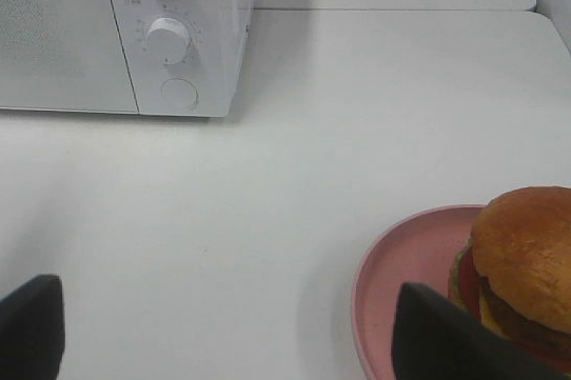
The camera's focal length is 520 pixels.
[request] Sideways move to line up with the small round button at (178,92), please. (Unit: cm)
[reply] 5.0 centimeters to the left
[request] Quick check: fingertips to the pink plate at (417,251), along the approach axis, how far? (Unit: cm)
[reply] Approx. 25.4 centimeters
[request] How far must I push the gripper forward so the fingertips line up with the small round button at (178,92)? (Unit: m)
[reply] Approx. 0.415 meters
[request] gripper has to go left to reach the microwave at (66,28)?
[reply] Yep
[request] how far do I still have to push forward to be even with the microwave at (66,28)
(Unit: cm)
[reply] Approx. 39.7 centimeters
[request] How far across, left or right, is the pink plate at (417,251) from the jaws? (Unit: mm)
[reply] 138 millimeters to the right
